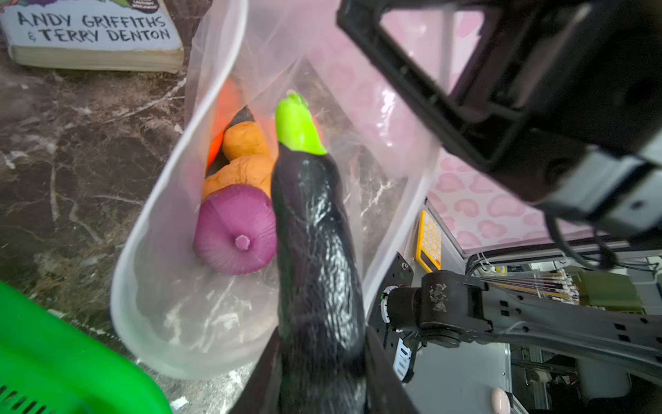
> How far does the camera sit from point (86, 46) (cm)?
Looks like 21.3 cm.
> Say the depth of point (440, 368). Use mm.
451 mm from the camera.
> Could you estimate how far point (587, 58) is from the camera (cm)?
Around 7.1 cm.
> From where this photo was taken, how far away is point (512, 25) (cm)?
That's 8.2 cm.
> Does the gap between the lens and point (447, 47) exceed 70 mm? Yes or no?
yes
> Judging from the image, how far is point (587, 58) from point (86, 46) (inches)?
I get 13.5 in.
